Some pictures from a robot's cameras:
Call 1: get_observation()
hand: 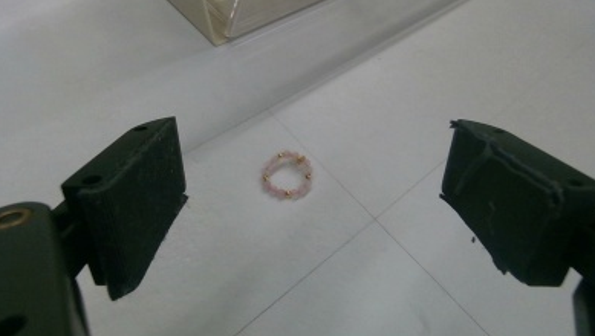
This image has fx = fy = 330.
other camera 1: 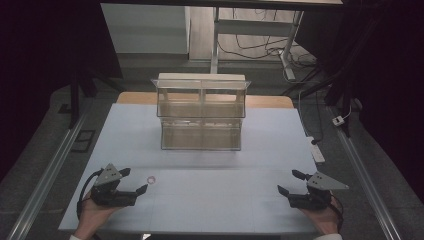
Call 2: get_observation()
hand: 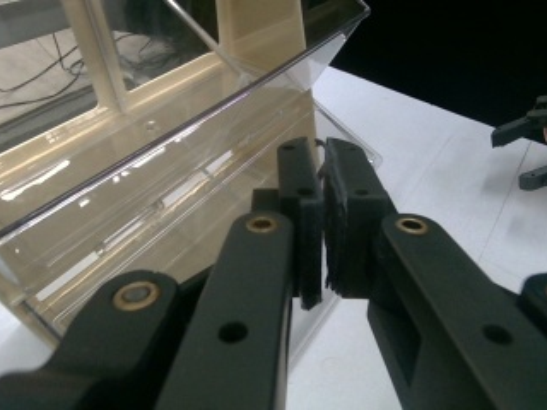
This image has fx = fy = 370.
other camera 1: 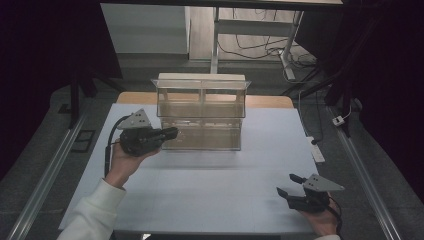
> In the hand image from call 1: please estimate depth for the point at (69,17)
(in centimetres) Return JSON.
{"result_cm": 23.5}
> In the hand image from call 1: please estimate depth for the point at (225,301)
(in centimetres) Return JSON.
{"result_cm": 14.1}
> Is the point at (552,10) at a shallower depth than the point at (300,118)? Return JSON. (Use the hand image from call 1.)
{"result": false}
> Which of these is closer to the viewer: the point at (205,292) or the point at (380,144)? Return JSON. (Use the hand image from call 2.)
{"result": "point at (205,292)"}
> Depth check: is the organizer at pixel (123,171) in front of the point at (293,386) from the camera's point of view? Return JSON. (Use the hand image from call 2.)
{"result": true}
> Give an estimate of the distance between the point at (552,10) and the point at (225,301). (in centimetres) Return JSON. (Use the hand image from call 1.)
{"result_cm": 35.3}
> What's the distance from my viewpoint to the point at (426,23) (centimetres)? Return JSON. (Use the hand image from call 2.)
{"result_cm": 83.4}
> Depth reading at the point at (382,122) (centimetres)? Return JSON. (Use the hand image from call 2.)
{"result_cm": 52.6}
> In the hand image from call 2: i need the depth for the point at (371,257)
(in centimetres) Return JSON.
{"result_cm": 8.8}
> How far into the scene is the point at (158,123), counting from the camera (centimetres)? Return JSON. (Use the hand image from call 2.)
{"result_cm": 29.2}
